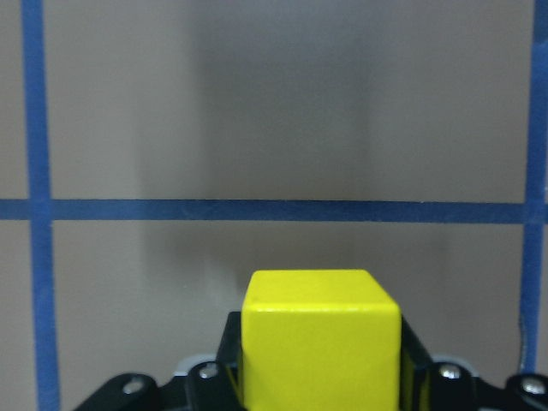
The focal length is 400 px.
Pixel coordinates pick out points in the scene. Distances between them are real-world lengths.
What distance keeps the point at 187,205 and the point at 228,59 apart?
7.9 cm

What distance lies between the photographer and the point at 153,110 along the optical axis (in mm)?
206

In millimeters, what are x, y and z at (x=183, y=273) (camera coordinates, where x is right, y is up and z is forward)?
(-49, -35, 211)

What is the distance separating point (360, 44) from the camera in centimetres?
20.6

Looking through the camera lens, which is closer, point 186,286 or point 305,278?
point 305,278

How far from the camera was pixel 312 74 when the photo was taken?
20.6 cm

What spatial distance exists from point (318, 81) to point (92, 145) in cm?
12.3

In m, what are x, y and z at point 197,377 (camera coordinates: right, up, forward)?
(-0.022, -0.047, 0.109)

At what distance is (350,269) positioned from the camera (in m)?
0.21

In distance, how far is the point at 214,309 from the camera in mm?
212

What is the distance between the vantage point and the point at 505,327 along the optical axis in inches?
8.37

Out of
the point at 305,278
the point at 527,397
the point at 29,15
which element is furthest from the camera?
the point at 29,15

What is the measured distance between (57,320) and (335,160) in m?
0.17

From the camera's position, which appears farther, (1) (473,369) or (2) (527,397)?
(1) (473,369)

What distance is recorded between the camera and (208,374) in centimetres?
11.1

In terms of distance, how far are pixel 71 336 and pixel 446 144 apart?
0.22 meters

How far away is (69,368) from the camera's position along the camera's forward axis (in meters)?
0.21

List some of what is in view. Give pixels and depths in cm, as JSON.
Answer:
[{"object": "block", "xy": [321, 342], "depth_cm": 13.0}]
